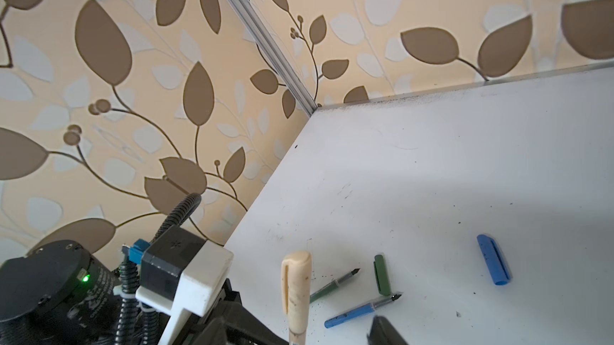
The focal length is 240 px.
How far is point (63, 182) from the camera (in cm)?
51.7
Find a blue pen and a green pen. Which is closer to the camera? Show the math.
Blue pen: pixel (369, 306), depth ~ 33.7 cm
Green pen: pixel (336, 283), depth ~ 39.0 cm
Comparison: 33.7 < 39.0
Closer: blue pen
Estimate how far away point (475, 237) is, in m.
0.313
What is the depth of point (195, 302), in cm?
14.1
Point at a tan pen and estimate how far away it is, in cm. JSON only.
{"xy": [296, 265], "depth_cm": 12.6}
